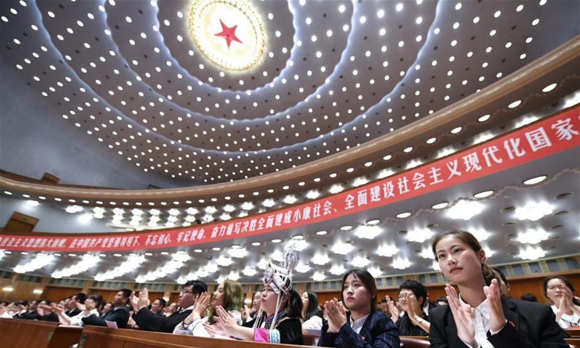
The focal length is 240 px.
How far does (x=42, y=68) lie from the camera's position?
1112 cm

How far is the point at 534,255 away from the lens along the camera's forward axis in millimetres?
7504

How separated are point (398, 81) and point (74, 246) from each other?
14550 mm

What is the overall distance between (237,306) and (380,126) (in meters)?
11.2

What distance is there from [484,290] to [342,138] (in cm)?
1231

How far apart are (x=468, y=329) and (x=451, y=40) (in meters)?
10.5

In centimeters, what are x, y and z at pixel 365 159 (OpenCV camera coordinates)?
(308, -58, 1000)

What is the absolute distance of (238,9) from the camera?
963cm

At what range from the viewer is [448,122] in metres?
8.13

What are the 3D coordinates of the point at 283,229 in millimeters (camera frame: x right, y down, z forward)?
(-175, 1481, 6527)

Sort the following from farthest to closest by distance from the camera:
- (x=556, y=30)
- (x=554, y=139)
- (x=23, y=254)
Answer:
(x=23, y=254) → (x=556, y=30) → (x=554, y=139)

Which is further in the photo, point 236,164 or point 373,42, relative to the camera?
point 236,164

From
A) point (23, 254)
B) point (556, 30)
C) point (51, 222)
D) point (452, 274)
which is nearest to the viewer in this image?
point (452, 274)

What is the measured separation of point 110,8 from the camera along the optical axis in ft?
29.6

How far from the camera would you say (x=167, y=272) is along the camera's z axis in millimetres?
11812

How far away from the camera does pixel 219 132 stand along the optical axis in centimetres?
1353

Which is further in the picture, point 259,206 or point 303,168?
point 259,206

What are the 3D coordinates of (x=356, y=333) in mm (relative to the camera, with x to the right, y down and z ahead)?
(413, 982, 1503)

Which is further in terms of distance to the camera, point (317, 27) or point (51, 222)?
point (51, 222)

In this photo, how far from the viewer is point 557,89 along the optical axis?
6926 mm

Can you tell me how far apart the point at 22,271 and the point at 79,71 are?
1024cm

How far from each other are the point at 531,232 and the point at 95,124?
62.0ft

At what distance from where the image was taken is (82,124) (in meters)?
13.7
